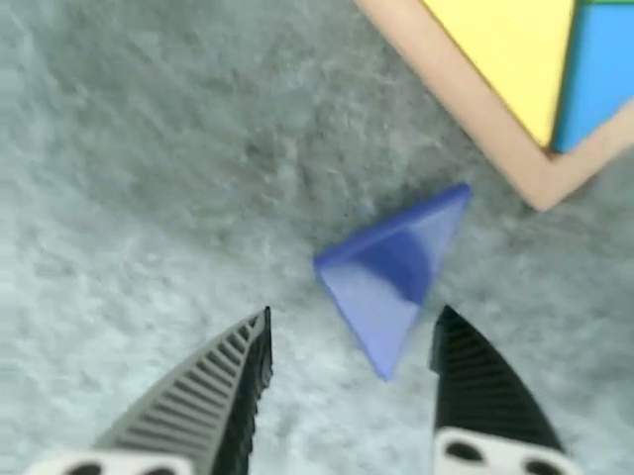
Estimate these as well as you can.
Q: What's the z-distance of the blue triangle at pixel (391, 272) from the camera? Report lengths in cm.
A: 13.2
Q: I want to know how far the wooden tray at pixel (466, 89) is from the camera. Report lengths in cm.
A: 11.6
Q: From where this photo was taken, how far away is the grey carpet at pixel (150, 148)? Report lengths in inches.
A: 5.0
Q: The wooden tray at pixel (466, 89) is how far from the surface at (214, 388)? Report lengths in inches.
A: 3.7
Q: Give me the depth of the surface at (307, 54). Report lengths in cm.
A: 11.7
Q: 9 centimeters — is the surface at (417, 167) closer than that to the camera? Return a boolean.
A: false
